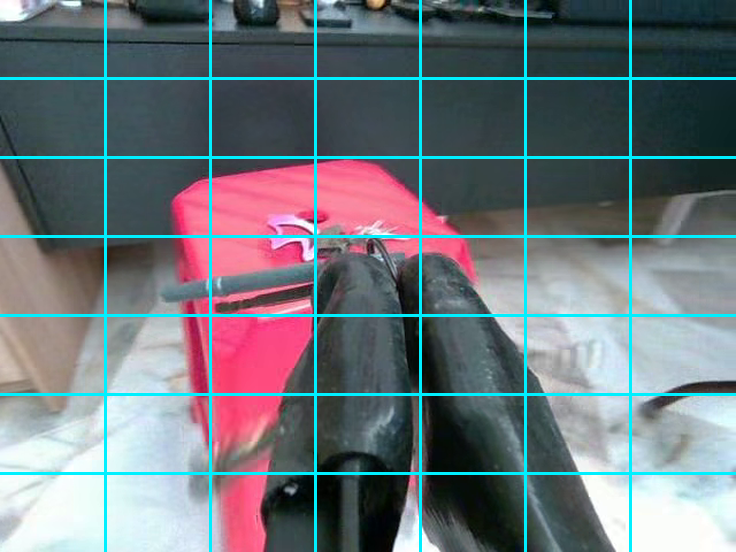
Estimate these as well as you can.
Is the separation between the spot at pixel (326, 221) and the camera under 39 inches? yes
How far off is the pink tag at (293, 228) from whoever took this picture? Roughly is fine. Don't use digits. seventeen inches
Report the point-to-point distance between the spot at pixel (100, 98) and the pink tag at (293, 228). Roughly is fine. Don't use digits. seventeen inches
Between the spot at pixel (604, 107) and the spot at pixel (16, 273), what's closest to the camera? the spot at pixel (16, 273)
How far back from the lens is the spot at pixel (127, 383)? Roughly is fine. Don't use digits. thirty-three inches
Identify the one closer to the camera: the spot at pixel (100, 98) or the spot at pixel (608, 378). the spot at pixel (100, 98)
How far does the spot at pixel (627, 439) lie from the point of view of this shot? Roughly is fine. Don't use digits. thirty-two inches
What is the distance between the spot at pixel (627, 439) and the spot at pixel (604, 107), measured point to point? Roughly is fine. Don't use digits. twenty-four inches
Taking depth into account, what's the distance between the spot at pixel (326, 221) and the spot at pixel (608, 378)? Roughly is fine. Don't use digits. twenty-nine inches
